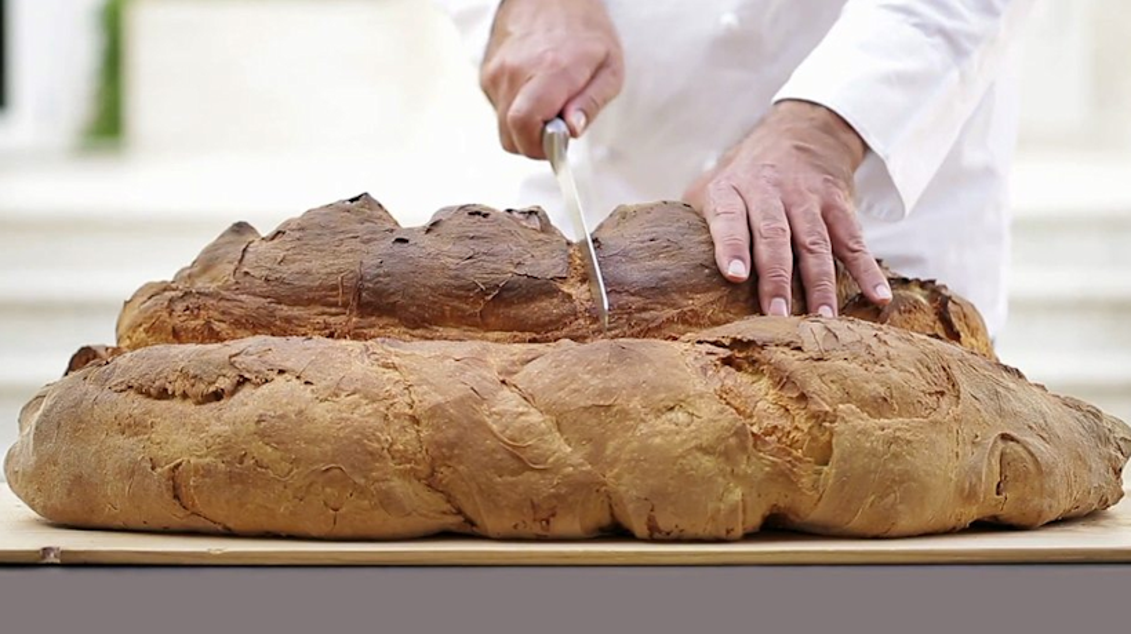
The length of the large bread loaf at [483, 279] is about 0.63 m.
